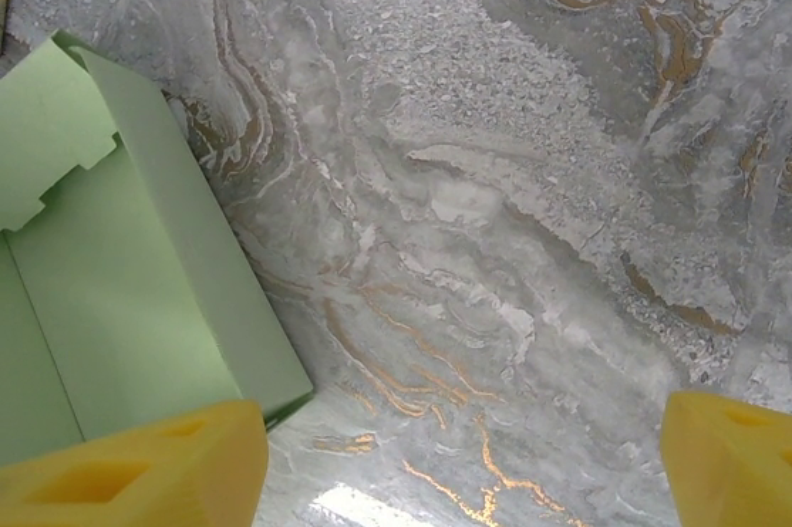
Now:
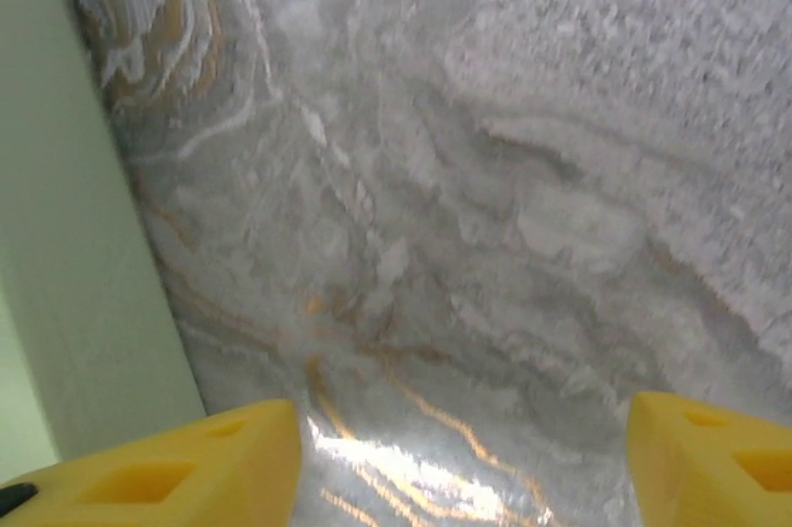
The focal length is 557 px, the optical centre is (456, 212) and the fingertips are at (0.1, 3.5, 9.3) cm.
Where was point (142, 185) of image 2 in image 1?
[239, 215]
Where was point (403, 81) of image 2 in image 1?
[366, 139]
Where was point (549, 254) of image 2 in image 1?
[450, 221]
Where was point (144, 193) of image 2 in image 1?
[240, 220]
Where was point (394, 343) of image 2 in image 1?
[371, 284]
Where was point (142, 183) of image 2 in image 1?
[239, 214]
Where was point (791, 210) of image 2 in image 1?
[584, 174]
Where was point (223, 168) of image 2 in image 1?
[279, 200]
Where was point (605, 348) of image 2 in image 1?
[488, 272]
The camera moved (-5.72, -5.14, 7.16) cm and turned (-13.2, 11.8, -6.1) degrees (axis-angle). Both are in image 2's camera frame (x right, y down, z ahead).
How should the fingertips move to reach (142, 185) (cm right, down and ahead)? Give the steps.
Match in image 1: (239, 215)
Lens distortion: small
Corrected for the turn = (239, 215) rotated by (13.2, -11.8, 6.1) degrees = (91, 43)
Shift in y = 43 − 185 = -142 px
Pixels from centre = 43 − 212 = -169 px
Depth = (focal length × move down − pixels from centre × move ahead) / shift = (557 × (-5.14) − (-169) × 7.16) / (-142) = (-2862.98 − (-1210.04)) / (-142) = -1652.94 / (-142) = 11.6 cm
Right of the camera = (x − centre x) × depth / focal length = (142 − 456) × 11.6 / 557 = -6.5 cm
Down from the camera = (y − centre y) × depth / focal length = (185 − 212) × 11.6 / 557 = -0.6 cm
Offset = (right, down, depth) − fingertips = (-6.5, -0.6, 11.6) − (0.1, 3.5, 9.3) = (-6.6, -4.1, 2.3) cm
Is that point where the fingertips would close? no
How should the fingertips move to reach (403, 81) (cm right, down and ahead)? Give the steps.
Match in image 1: (366, 139)
Lens distortion: small
Corrected for the turn = (366, 139) rotated by (13.2, -11.8, 6.1) degrees = (249, -24)
Shift in x = 249 − 403 = -154 px
Pixels from centre = 249 − 456 = -207 px
Depth = (focal length × move right − pixels from centre × move ahead) / shift = (557 × (-5.72) − (-207) × 7.16) / (-154) = (-3186.04 − (-1482.12)) / (-154) = -1703.92 / (-154) = 11.1 cm
Right of the camera = (x − centre x) × depth / focal length = (403 − 456) × 11.1 / 557 = -1.1 cm
Down from the camera = (y − centre y) × depth / focal length = (81 − 212) × 11.1 / 557 = -2.6 cm
Offset = (right, down, depth) − fingertips = (-1.1, -2.6, 11.1) − (0.1, 3.5, 9.3) = (-1.2, -6.1, 1.8) cm
Is that point where the fingertips would close? no
